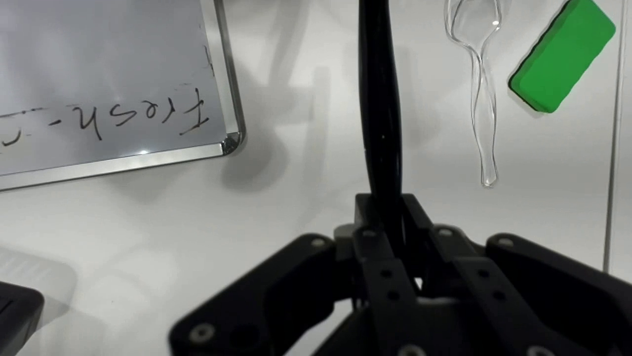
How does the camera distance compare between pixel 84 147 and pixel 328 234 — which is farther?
pixel 328 234

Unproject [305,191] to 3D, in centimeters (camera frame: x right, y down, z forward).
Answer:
(-1.3, 1.2, 36.0)

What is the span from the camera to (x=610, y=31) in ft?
1.157

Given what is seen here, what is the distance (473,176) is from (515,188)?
5.5 cm

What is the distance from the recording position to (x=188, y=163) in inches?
13.10

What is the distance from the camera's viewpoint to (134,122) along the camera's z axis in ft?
1.026

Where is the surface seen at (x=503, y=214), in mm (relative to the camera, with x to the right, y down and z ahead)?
(207, 39, 407)

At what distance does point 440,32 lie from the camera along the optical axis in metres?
0.334

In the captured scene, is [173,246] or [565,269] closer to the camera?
[565,269]

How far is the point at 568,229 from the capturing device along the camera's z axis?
428 millimetres

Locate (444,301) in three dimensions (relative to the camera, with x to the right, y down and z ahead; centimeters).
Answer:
(3.4, 3.3, 9.7)

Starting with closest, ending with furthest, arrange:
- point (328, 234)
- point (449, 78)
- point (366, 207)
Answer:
point (366, 207) → point (449, 78) → point (328, 234)

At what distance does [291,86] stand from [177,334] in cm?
27.2

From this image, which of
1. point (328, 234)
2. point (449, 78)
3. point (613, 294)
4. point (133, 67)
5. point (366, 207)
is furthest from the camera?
point (328, 234)

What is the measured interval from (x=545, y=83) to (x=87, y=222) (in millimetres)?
459

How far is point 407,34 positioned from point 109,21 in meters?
0.250

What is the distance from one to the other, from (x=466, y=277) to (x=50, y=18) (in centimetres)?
34.2

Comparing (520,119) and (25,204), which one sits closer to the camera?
(25,204)

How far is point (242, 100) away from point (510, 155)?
28.3 centimetres

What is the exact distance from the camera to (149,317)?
0.376 meters

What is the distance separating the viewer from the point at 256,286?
3.90 inches

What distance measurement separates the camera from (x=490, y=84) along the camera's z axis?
1.173ft

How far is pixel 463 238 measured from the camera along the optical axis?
126 mm
